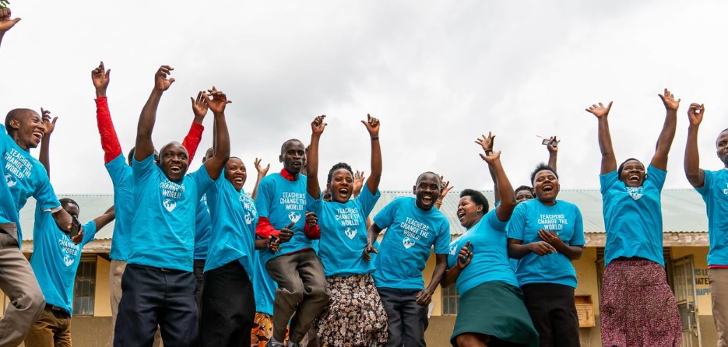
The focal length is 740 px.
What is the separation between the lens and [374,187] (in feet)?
19.5

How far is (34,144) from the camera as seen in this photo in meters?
5.20

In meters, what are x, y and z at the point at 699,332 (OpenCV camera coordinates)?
(5.20, 2.47, 11.37)

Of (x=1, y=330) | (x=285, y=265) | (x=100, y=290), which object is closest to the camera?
(x=1, y=330)

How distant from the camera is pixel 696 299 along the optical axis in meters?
11.8

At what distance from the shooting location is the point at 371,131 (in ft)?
19.3

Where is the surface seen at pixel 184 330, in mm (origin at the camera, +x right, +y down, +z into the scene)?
(-1205, 1051, 4919)

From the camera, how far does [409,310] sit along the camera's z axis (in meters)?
5.86

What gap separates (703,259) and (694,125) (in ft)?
23.8

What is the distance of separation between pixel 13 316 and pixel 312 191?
223 cm

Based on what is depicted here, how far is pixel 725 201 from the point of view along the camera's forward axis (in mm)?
5774

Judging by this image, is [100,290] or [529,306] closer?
[529,306]

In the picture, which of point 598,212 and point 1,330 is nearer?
point 1,330

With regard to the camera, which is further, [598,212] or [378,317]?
[598,212]

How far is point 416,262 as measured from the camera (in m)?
5.99

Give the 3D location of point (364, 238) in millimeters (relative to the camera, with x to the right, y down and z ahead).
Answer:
(6, 525, 5947)

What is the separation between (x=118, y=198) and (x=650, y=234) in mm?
4130

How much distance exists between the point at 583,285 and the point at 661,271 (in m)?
6.78

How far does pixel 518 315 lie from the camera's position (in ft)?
17.5

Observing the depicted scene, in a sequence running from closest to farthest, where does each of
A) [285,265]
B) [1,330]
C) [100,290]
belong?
[1,330], [285,265], [100,290]

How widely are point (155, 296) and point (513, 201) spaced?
105 inches

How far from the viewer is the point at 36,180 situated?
5.15m

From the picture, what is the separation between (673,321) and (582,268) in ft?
22.8
